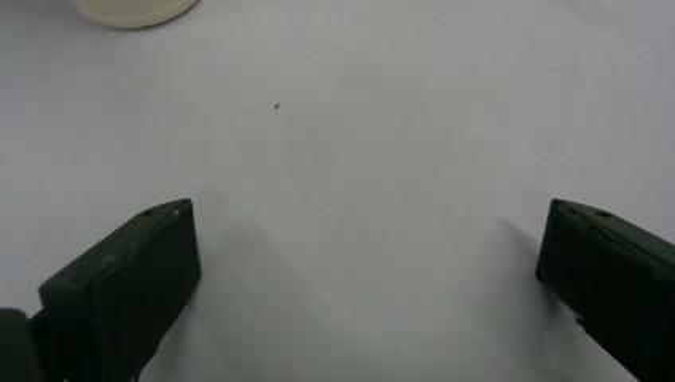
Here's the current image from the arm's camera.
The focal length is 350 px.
**Question:** For this photo, is point 390,109 or point 553,16 closer to the camera?
1. point 390,109
2. point 553,16
**Answer:** 1

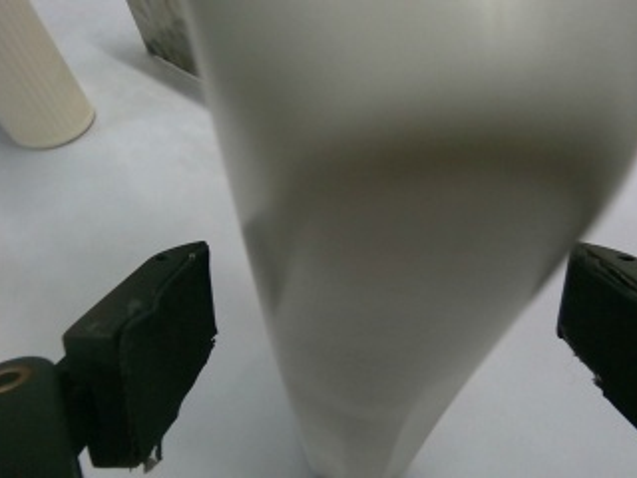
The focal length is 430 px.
**Question:** For this photo, is point 259,371 or point 152,232 closer to the camera?
1. point 152,232
2. point 259,371
**Answer:** 2

